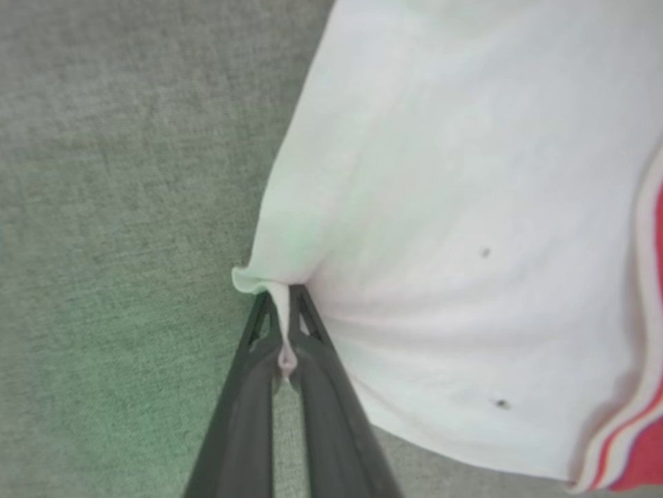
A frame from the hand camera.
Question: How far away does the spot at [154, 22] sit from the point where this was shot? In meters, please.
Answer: Looks like 0.078 meters.

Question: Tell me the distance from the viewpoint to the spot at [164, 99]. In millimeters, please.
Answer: Looks like 82 millimeters.

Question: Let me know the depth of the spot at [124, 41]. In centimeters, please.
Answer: Estimated at 7.7 centimeters.

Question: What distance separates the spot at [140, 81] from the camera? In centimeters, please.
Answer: The camera is 7.9 centimeters from the spot at [140, 81].

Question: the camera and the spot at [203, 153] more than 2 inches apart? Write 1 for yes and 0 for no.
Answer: 1

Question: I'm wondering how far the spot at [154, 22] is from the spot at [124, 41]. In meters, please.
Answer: Estimated: 0.009 meters.

